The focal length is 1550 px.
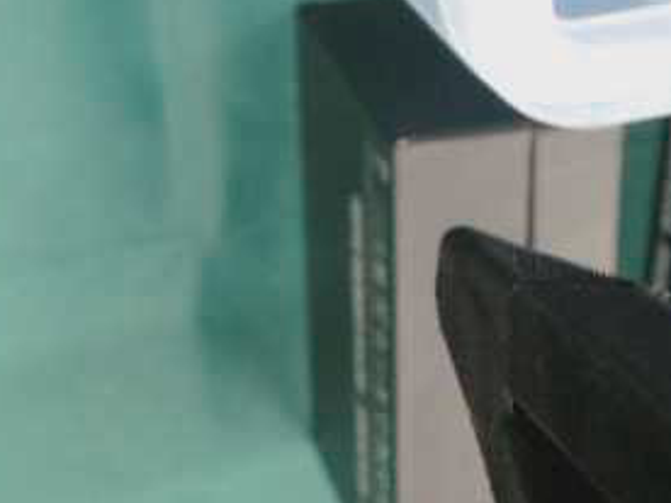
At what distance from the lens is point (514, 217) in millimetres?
351

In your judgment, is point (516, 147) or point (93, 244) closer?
point (516, 147)

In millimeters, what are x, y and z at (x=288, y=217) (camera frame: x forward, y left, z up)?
(433, 13, 9)

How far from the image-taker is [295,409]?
0.46 metres

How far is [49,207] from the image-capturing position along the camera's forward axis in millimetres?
410

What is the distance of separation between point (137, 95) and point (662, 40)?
183 mm

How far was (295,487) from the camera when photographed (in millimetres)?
478

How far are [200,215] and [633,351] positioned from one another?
310 millimetres

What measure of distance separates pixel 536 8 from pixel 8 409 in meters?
0.24

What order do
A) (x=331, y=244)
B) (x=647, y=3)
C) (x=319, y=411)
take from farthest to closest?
(x=319, y=411) > (x=331, y=244) > (x=647, y=3)

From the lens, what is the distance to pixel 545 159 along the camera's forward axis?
0.35 meters

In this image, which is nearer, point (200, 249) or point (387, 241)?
point (387, 241)

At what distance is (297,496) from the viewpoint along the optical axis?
0.48 meters

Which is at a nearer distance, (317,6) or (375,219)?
(375,219)

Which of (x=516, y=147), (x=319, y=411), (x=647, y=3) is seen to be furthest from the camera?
(x=319, y=411)

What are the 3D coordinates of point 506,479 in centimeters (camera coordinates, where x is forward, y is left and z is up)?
(14.8, -1.6, -2.1)

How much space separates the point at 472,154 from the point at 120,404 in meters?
0.15

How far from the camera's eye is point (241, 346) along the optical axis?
17.65 inches

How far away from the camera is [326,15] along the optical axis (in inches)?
16.01

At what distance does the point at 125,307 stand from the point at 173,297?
0.046 feet

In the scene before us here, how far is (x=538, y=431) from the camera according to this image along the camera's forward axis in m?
0.14

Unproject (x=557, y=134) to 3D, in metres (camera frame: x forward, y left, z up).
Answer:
(0.345, -0.048, 0.026)

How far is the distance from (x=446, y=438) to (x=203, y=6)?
0.13 m
